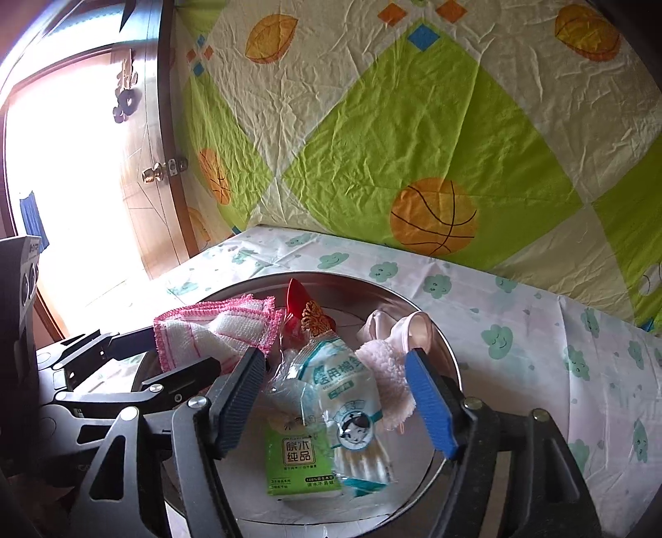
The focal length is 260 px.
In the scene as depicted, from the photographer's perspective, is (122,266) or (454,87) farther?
(122,266)

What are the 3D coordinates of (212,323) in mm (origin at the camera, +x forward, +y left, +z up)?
(199, 104, -33)

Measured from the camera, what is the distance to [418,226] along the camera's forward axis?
39.6 centimetres

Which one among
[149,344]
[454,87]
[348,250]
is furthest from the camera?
[348,250]

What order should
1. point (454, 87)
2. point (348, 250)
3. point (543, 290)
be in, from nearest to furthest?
point (454, 87)
point (543, 290)
point (348, 250)

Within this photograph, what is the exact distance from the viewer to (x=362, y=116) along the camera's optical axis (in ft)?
1.094

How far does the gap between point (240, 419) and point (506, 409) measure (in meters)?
0.239

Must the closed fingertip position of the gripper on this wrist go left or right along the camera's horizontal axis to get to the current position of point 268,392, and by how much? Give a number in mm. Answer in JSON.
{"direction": "left", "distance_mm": 49}

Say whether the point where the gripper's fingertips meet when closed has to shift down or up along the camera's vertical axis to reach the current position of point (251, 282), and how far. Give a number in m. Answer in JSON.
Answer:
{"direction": "up", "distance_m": 0.039}

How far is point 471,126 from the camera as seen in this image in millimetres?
259

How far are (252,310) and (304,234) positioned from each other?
370mm

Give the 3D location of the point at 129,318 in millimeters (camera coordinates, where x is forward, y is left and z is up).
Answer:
(334, 356, -57)

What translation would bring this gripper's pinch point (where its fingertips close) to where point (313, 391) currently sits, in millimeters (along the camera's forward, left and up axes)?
(27, 14, -34)

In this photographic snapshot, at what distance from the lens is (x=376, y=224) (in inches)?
17.35

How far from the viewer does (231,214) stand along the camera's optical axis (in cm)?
66.3

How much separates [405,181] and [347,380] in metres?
0.322

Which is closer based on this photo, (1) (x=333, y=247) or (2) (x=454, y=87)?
(2) (x=454, y=87)

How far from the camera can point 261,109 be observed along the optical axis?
1.345 ft

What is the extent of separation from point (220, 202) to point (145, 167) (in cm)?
41.7

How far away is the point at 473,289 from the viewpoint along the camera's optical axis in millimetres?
354

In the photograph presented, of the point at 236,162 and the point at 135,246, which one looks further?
the point at 135,246

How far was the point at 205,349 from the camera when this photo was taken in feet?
0.543

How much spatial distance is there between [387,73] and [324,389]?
40.6 cm

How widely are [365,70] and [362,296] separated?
34.1cm

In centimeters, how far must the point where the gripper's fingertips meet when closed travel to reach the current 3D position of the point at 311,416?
6.0

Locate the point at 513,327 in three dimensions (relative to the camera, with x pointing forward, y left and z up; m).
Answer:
(0.274, -0.239, -0.057)

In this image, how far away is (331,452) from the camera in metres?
0.132
